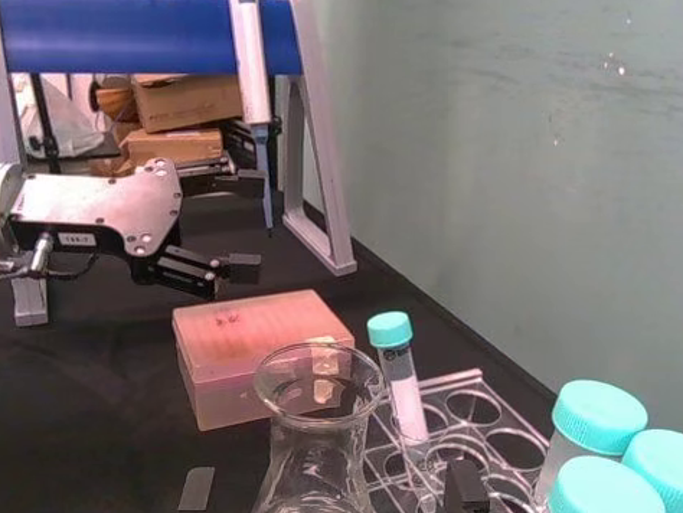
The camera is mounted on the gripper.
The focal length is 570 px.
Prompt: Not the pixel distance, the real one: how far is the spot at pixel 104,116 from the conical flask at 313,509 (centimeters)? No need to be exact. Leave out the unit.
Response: 230

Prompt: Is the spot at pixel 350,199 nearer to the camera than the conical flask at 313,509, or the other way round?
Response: conical flask at 313,509

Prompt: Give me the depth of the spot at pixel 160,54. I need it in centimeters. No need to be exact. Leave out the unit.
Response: 50

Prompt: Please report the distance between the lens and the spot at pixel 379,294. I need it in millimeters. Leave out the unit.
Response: 577

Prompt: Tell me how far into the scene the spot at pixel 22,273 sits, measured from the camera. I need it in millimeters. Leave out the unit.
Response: 311

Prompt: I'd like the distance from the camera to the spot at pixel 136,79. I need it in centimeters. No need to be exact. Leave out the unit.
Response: 175

